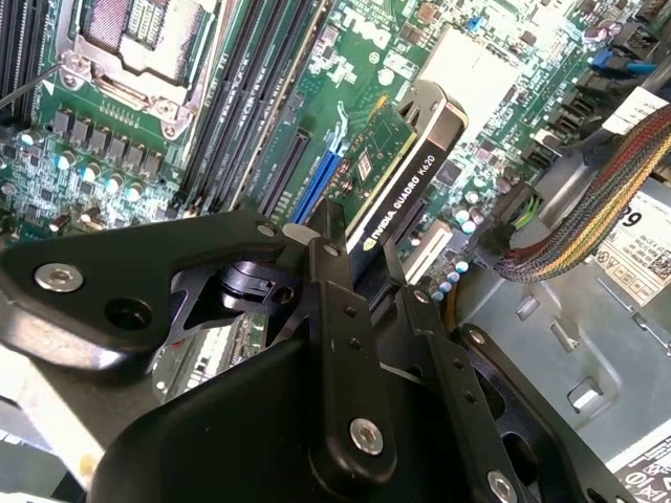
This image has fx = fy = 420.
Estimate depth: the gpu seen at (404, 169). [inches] It's roughly 4.9 in from the lens.
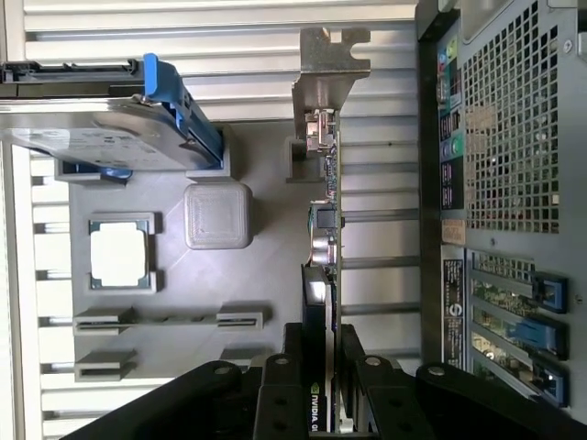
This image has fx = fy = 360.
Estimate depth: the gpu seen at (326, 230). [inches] It's roughly 6.5 in from the lens.
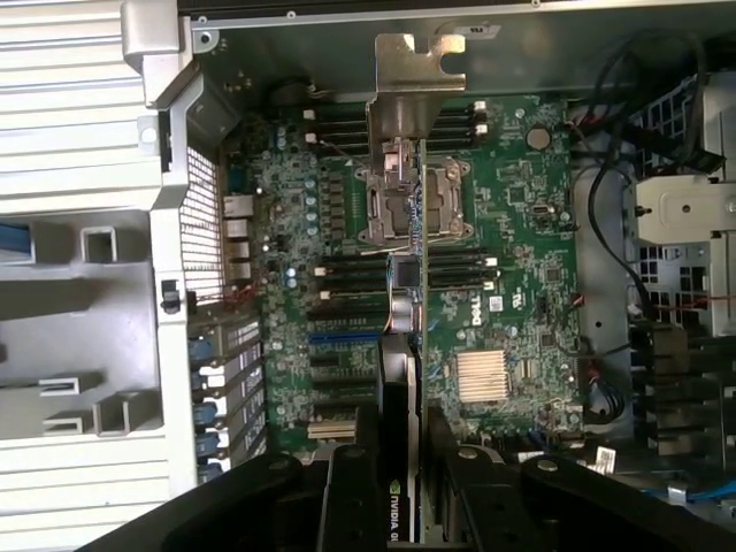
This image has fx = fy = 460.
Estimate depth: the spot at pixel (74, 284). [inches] It's roughly 16.0 in from the lens.
